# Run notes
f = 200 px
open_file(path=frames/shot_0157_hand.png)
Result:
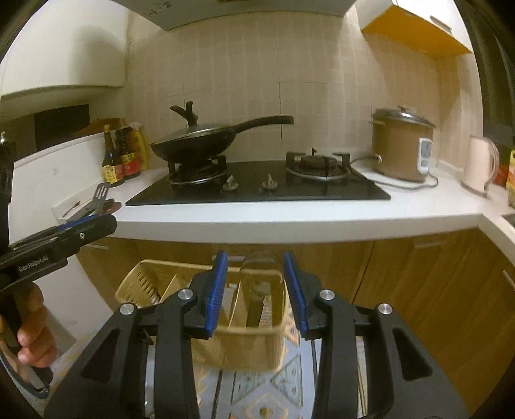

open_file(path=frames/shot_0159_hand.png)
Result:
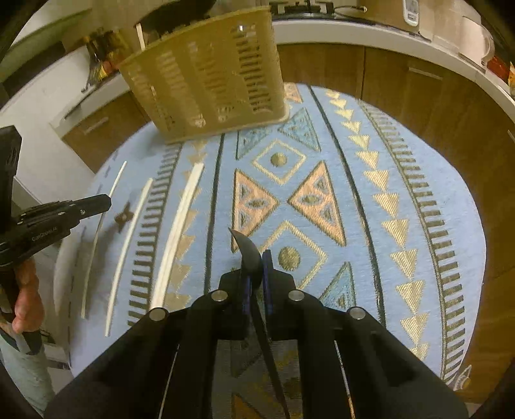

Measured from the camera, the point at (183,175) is 8.6 in away.
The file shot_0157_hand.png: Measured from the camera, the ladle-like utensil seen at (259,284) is 7.7 in away.
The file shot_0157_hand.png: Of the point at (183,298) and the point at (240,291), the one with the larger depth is the point at (240,291).
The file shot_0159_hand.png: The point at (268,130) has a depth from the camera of 8.9 in.
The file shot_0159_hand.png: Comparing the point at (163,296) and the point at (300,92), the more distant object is the point at (300,92).
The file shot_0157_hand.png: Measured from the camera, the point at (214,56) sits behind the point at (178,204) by 9.4 in.
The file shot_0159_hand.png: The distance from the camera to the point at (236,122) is 9.0 in.
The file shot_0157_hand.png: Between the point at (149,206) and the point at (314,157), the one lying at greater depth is the point at (314,157).
